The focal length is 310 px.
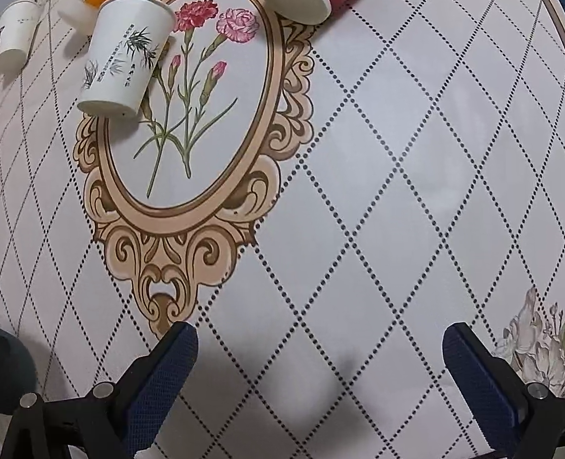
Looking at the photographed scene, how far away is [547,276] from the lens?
0.609ft

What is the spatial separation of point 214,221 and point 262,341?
0.090 metres

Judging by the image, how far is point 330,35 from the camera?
0.216 metres

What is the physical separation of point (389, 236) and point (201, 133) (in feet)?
0.512

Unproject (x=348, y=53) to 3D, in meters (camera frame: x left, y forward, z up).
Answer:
(-0.049, 0.213, 0.142)

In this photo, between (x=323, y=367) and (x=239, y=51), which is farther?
(x=239, y=51)

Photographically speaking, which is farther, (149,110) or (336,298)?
(149,110)

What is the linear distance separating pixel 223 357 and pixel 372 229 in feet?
0.455

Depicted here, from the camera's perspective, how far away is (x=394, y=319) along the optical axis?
19.6 centimetres

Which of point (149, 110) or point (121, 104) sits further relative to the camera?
point (149, 110)

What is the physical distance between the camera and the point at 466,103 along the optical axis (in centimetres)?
20.2

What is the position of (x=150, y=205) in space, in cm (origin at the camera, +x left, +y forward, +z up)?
(10.1, 21.8, 1.8)

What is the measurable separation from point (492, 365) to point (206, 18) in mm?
315

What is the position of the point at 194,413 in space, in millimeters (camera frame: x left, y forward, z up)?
(74, 204, -143)

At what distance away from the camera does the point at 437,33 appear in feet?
0.685

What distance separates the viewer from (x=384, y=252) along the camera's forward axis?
0.201 m

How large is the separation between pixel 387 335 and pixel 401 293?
0.032 m

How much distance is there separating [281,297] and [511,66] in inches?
11.68

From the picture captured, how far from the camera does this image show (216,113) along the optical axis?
218 millimetres

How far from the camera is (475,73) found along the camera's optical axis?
0.203 metres

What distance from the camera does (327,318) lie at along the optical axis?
0.658 feet
